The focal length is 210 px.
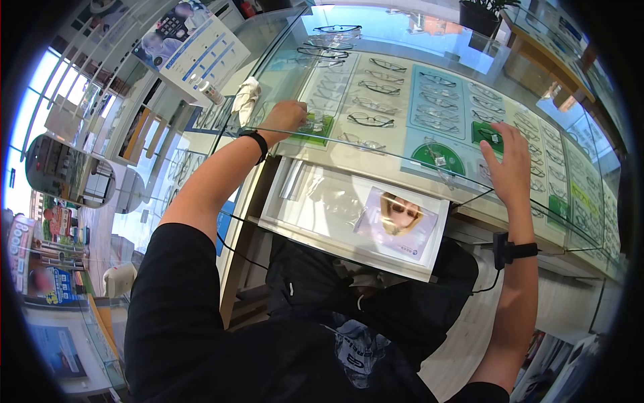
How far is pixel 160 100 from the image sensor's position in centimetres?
140.2

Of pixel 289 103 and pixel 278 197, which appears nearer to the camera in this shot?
pixel 289 103

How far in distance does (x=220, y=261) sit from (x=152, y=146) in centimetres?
234.8

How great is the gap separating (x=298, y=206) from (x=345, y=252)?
0.661 feet

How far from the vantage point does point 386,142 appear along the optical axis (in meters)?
0.533

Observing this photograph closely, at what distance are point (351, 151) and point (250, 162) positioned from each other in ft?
0.955

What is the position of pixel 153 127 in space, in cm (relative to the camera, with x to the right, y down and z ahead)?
(-209.3, -99.2, 179.7)

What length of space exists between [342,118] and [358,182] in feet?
0.666

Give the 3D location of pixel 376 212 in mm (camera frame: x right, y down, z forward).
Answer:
(157, 15, 567)

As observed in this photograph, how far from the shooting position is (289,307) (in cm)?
51.5

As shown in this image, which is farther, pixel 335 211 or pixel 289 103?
pixel 335 211

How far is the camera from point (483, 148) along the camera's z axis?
0.262m

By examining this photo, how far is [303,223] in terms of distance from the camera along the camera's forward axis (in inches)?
24.09

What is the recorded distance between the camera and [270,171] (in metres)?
0.619

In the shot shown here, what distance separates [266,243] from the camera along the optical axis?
0.775 m

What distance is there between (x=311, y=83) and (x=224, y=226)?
56.7 centimetres

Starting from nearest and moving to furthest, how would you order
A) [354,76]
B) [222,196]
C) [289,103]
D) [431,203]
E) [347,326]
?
[222,196] → [347,326] → [289,103] → [431,203] → [354,76]

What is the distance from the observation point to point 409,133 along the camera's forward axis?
0.510 m

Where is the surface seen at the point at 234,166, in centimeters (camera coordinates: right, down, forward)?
(-14.6, -7.0, 32.5)

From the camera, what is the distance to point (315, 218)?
2.002 ft

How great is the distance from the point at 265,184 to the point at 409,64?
0.658 metres

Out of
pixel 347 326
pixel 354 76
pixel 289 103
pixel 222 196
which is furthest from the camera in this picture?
pixel 354 76

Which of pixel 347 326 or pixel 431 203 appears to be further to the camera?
pixel 431 203
